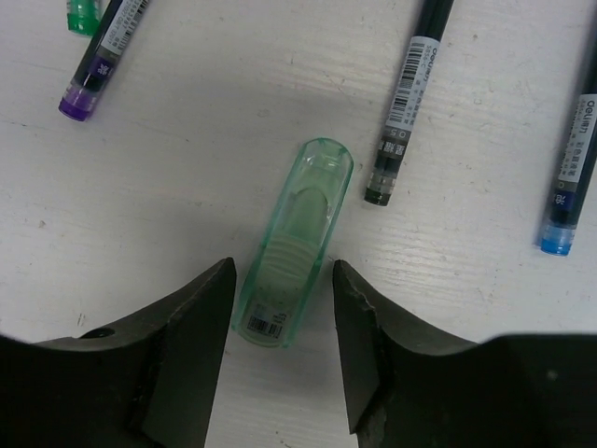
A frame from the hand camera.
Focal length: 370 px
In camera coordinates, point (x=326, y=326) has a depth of 158 mm.
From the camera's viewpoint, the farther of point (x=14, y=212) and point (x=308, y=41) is point (x=14, y=212).
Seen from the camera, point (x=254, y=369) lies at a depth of 165 mm.
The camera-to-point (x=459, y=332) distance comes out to 156 mm.
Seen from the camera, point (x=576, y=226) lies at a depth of 135 mm.
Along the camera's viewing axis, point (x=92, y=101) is 133 mm out.
